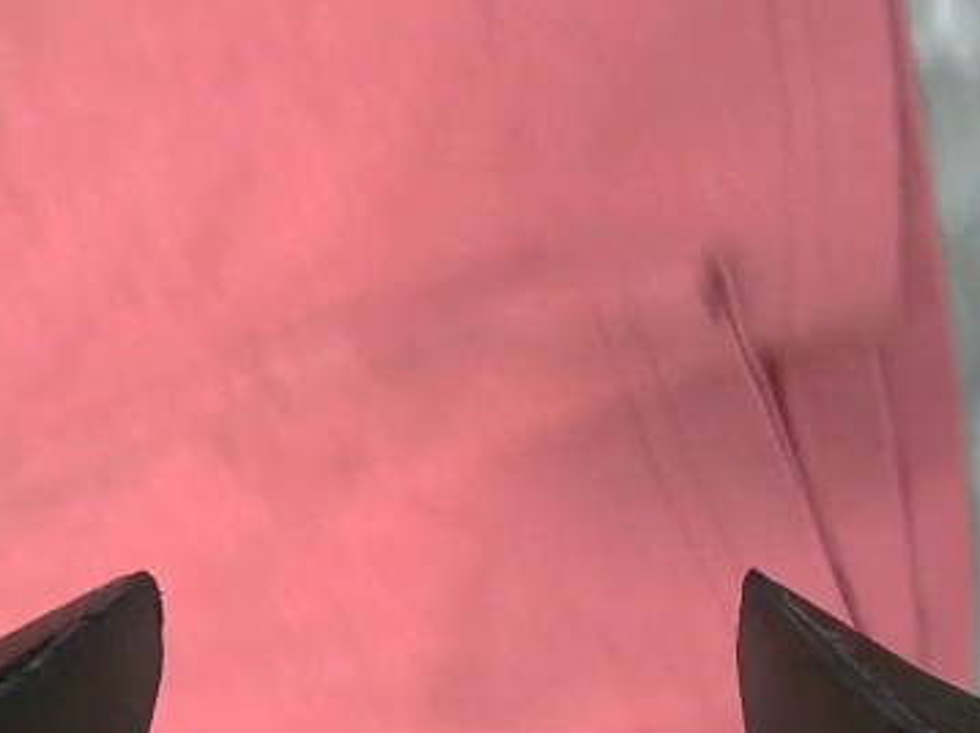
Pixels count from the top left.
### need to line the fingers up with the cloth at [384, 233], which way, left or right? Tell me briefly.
I'm going with left.

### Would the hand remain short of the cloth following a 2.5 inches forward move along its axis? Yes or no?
Yes

